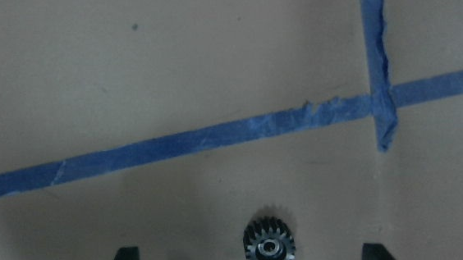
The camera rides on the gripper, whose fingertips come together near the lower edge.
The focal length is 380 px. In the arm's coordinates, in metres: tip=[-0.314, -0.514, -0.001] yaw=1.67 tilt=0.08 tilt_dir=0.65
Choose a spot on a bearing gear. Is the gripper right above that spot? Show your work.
Bearing gear: at (268, 239)
Going straight down, the gripper lands at: (247, 249)
Error right in the picture ≈ 0.009 m
Error up in the picture ≈ 0.003 m
Picture right, in the arm's axes = (cos(yaw), sin(yaw)) = (cos(1.67), sin(1.67)) = (-0.099, 0.995)
Picture up, in the arm's axes = (-sin(yaw), cos(yaw)) = (-0.995, -0.099)
Move = error right × picture right + error up × picture up = 0.009 × (-0.099, 0.995) + 0.003 × (-0.995, -0.099) = (-0.004, 0.009) m
Goal = tip + move = (-0.314, -0.514) + (-0.004, 0.009) = (-0.318, -0.505) m
Distance to move = √((-0.004)² + 0.009²) = 0.010 m
Lined up (within 0.02 m)? 0.010 < 0.02, so yes
